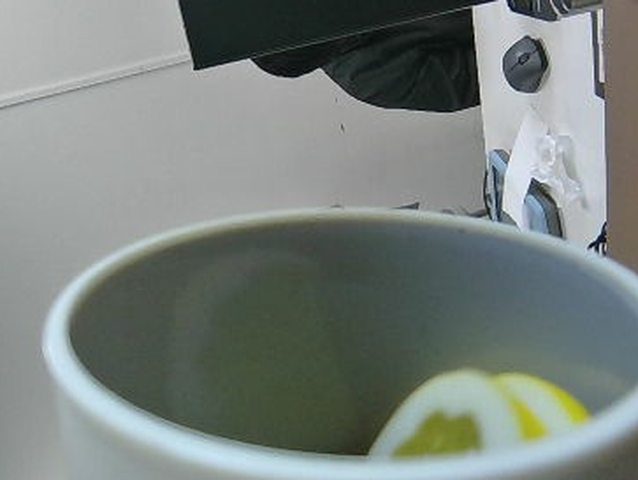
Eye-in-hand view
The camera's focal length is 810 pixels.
For the point at <97, 69> and the point at <74, 450>, whose distance to the camera is larger? Answer: The point at <97, 69>
For this image, determine the depth of the point at <109, 308>. I need it in inches. Answer: About 4.8 in
Depth-wise, the point at <545, 196> or the point at <232, 248>: which comes first? Answer: The point at <232, 248>
does the point at <266, 426> sit further than 3.3 in away from the lens
Reply YES or NO. Answer: YES
